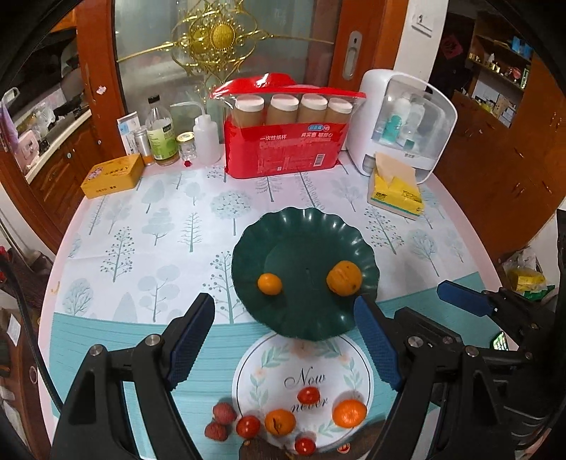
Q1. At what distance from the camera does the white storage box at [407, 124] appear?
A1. roughly 45.2 centimetres

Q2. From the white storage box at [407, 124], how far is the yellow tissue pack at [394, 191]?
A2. roughly 22.2 centimetres

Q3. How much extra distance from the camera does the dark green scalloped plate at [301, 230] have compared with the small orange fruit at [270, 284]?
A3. roughly 9.0 centimetres

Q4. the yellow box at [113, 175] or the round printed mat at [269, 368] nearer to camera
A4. the round printed mat

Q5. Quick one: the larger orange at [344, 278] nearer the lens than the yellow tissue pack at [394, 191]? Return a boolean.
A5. true

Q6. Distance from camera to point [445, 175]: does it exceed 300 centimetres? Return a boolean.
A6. false

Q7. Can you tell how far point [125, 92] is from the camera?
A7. roughly 38.3 centimetres

